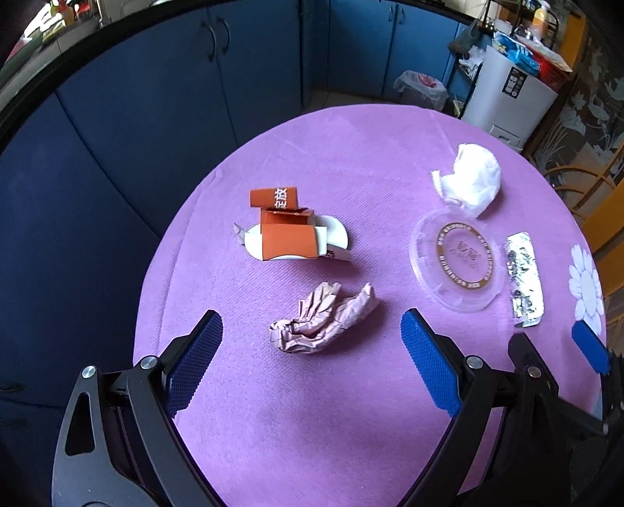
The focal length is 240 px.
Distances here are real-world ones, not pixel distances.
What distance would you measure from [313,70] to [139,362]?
164.0 centimetres

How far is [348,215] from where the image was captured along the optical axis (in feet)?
0.600

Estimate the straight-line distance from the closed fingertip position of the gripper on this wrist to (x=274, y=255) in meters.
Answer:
0.038

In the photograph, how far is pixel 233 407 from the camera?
12.1 cm

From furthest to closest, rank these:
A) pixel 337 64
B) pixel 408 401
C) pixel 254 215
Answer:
pixel 337 64, pixel 254 215, pixel 408 401

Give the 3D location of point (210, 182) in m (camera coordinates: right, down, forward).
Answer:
(-0.094, -0.064, 0.203)

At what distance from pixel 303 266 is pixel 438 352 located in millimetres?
107

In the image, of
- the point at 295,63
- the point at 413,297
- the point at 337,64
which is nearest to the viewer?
the point at 413,297

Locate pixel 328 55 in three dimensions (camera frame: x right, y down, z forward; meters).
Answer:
(0.105, -1.218, 1.138)

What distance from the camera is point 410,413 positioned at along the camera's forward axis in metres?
0.117

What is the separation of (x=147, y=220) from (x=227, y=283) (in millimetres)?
331

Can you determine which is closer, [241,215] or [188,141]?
[241,215]

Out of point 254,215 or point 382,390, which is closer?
point 382,390

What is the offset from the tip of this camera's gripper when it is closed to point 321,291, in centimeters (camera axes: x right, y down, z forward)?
(0.6, -1.1, 0.7)

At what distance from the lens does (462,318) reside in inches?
5.70

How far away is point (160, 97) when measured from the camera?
29.7 cm

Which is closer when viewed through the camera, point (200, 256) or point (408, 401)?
point (408, 401)

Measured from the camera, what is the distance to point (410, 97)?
43.31 inches

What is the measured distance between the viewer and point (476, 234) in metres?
0.174

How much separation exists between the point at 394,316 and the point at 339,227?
7.2 centimetres

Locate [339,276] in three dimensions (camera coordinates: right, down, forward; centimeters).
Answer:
(1.9, 1.7, 16.1)

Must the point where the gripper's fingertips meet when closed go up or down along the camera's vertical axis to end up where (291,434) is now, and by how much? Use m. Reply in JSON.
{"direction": "down", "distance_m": 0.076}

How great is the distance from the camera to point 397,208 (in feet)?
0.612

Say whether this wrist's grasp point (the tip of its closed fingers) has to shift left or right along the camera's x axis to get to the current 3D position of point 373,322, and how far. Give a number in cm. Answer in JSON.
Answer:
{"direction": "right", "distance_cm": 4.0}

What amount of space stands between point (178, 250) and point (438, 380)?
0.621 ft

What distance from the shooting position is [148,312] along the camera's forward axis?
0.487 feet

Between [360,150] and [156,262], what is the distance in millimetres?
211
